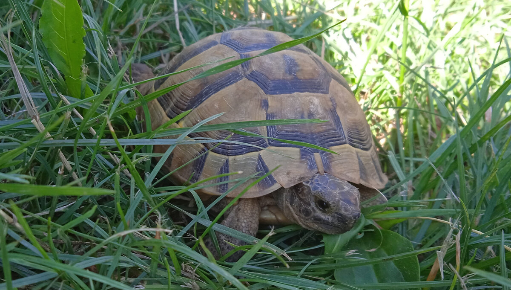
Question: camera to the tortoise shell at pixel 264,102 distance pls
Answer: 9.4 inches

